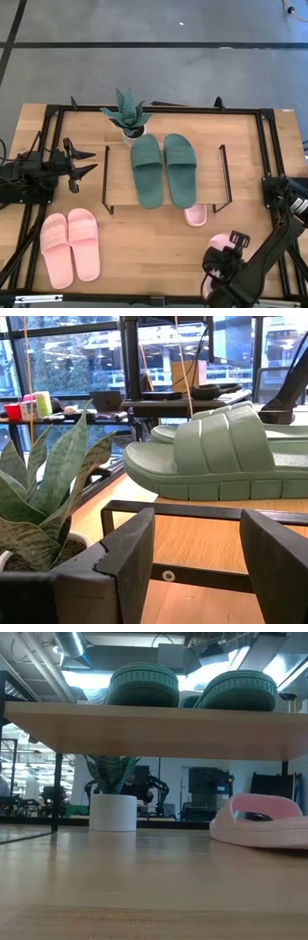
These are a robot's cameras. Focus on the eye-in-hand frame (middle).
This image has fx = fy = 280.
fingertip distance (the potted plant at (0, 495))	18.5 cm.
